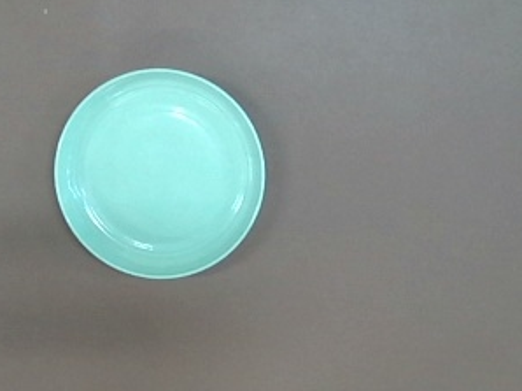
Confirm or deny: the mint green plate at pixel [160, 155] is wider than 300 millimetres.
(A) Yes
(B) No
(B)
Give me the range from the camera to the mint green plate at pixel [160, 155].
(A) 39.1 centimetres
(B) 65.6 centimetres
(B)
